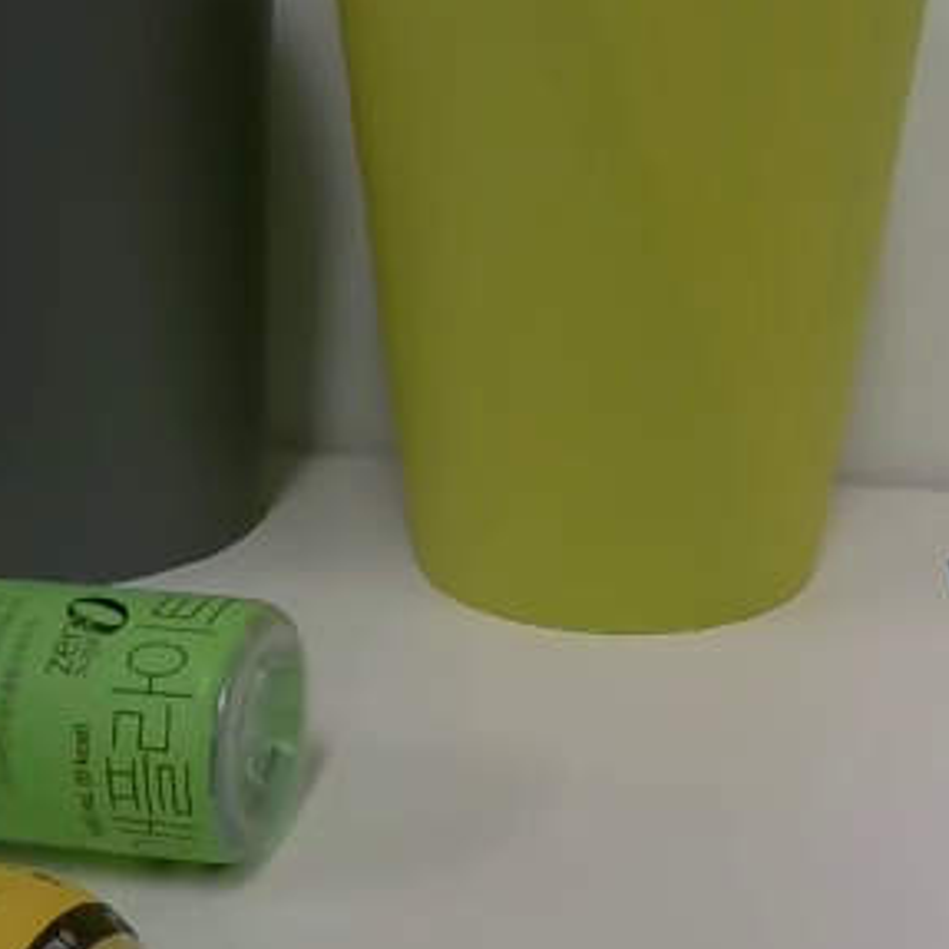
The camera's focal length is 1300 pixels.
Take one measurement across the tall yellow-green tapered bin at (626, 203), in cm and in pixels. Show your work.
Actual size ~ 16.3 cm
Edges: (371, 239), (873, 254)
Apparent size = sqrt((873 - 371)**2 + (254 - 239)**2) = 502 px
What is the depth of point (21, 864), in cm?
31.3
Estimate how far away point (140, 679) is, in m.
0.287
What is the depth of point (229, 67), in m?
0.424
